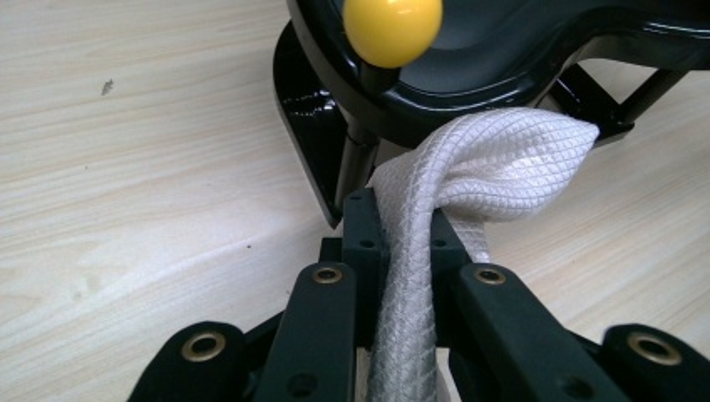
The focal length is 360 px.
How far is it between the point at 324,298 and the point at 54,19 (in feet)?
1.188

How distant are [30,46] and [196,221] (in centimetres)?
20.4

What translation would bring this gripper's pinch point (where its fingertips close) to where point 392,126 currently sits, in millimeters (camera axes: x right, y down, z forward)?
(5, -35, 21)

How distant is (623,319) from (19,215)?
1.191 ft

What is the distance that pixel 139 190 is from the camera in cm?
22.3

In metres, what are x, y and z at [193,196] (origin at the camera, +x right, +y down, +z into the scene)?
(-0.100, -0.003, 0.225)

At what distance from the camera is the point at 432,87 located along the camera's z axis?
0.463ft

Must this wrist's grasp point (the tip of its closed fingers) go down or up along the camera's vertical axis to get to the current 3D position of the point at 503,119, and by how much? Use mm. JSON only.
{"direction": "up", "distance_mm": 32}

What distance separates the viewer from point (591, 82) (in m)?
0.311

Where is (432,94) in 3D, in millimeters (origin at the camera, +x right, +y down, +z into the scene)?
(29, -39, 133)

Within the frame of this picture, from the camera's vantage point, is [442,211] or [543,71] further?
[543,71]

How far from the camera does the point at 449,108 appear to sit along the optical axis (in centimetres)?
13.2

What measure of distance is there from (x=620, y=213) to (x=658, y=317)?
0.074 metres

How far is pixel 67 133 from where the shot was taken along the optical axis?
9.32 inches

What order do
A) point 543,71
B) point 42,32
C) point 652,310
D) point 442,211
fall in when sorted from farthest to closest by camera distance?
point 42,32 → point 652,310 → point 543,71 → point 442,211

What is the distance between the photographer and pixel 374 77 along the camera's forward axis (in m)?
0.125

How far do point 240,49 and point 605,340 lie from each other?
31.2cm

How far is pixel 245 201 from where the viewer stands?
0.228 meters

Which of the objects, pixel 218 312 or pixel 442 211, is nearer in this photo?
pixel 442 211

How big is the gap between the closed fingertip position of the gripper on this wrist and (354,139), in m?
0.059

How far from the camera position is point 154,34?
0.969 feet

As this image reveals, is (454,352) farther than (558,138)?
No

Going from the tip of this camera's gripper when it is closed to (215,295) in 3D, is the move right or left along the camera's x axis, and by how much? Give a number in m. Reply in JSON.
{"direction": "left", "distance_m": 0.085}

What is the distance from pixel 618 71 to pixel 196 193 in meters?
0.399

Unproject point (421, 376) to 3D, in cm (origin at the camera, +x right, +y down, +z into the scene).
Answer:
(1.3, 3.5, 7.2)

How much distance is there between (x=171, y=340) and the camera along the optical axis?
0.060 meters

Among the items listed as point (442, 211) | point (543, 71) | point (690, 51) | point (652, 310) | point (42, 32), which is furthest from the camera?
point (42, 32)
